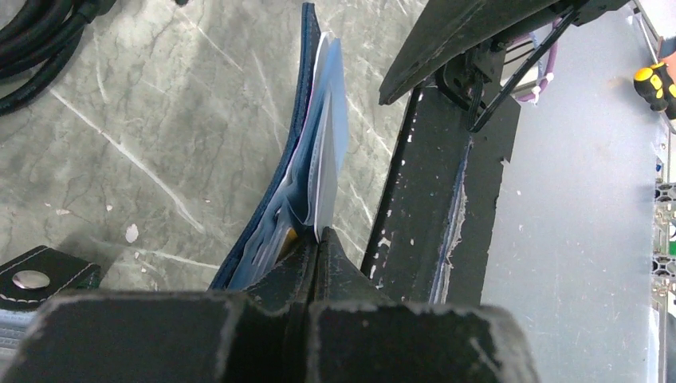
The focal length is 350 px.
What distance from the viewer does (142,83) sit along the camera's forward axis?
0.17m

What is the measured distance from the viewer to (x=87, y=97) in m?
0.16

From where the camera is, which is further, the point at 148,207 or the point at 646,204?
the point at 646,204

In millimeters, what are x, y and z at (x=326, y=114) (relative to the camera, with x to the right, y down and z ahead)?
(-4, -28, 121)

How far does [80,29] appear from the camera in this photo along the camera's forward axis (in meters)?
0.15

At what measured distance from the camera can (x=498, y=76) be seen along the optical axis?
321 millimetres

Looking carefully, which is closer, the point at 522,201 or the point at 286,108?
the point at 286,108

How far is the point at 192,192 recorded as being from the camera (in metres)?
0.18

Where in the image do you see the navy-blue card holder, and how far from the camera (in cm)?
(307,120), 11.9 cm

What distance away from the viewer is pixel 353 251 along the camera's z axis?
22.9 cm

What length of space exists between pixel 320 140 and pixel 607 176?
19.41 inches

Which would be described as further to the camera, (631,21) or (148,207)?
(631,21)

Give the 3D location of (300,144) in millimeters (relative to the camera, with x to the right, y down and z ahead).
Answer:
(-12, -17, 116)

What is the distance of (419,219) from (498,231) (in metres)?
0.10

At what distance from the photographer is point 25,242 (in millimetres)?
142

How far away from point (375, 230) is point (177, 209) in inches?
5.10

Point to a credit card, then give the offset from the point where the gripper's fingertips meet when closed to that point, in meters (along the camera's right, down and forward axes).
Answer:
[289, 234], offset (-0.009, -0.004, -0.037)

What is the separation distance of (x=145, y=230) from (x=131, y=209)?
1.2 cm

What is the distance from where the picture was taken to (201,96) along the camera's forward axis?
186 mm
